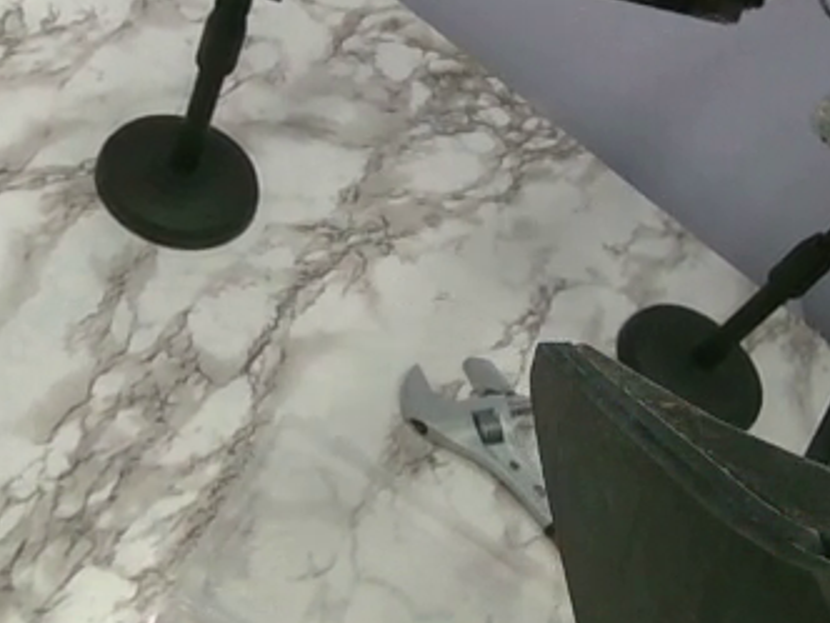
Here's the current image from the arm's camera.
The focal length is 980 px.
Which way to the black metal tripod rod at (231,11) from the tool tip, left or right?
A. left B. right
A
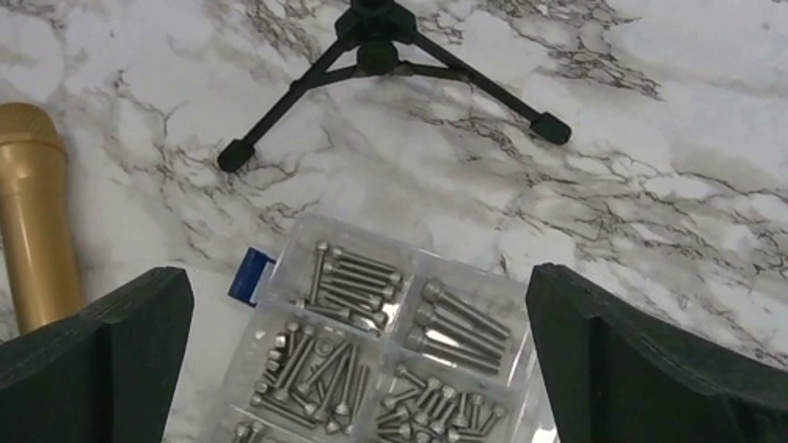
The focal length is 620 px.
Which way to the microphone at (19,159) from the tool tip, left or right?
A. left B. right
A
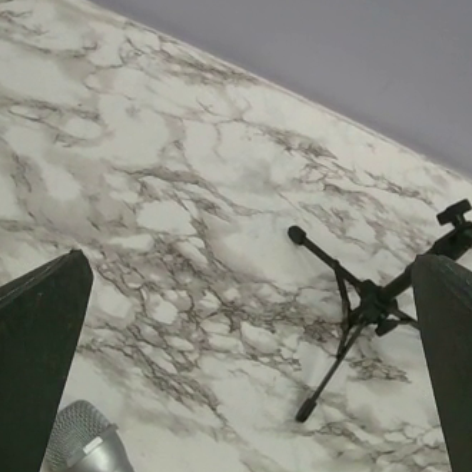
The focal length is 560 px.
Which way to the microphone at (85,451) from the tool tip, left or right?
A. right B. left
B
